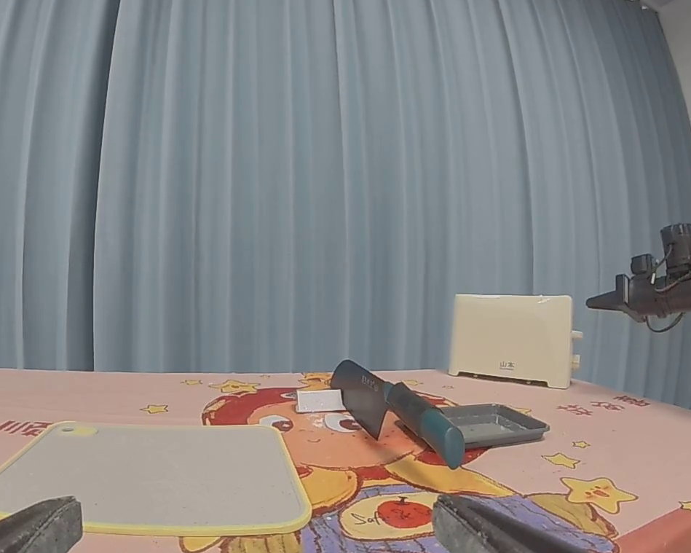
- spatial distance the surface at (162, 238) to the surface at (62, 233) (mm): 326
- the surface at (162, 238) camera distance (mm): 1082
- more distant of the surface at (62, 296) / the surface at (421, 538): surface at (62, 296)
